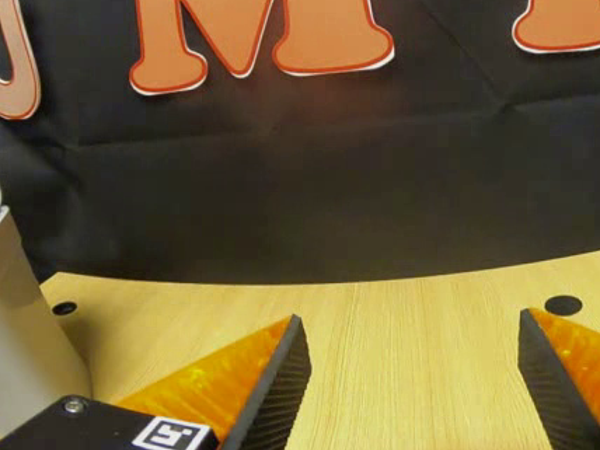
Operator: Estimate how far from the lens pixel (131, 372) is. Give it in inches. Roughly is fine.
Robot: 22 inches
Operator: Going by depth from the camera, is pixel (208, 269) the nearer one relative to pixel (264, 143)?
Robot: no
Operator: In this image, is the bare wooden table at (407, 408) over 40 inches away from the camera?
Robot: no
Operator: What's the depth of pixel (579, 69) in this frame in inches? Roughly is fine.
Robot: 18 inches
Operator: Could you figure out which of pixel (450, 415) and pixel (119, 67) is farther away?
Robot: pixel (119, 67)
Operator: How far is the bare wooden table at (407, 408) from pixel (450, 415) in inches? Roughly is fine.
Robot: 2 inches
